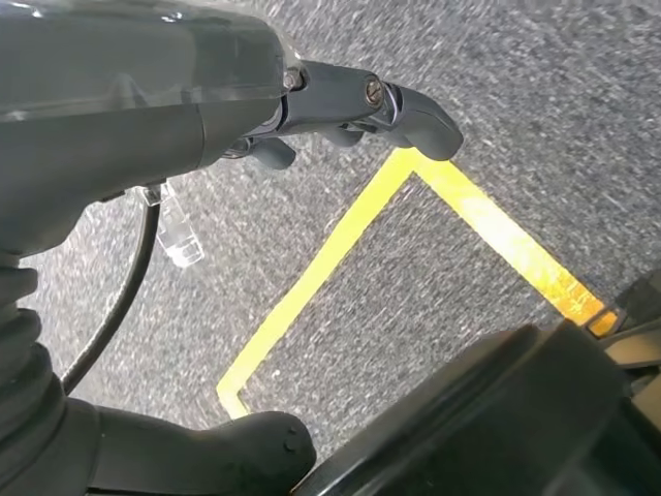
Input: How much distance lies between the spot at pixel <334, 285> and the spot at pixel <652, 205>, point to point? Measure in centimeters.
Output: 25.5 centimeters.
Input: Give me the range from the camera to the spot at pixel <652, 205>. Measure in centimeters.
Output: 27.7 centimeters.
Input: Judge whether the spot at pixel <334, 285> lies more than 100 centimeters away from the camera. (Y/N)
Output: N.
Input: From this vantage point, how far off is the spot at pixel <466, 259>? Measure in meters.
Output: 0.348 meters.
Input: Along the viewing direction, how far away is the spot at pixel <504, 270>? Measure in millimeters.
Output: 333 millimeters.
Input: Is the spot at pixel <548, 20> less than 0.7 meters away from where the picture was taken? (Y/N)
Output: Y.
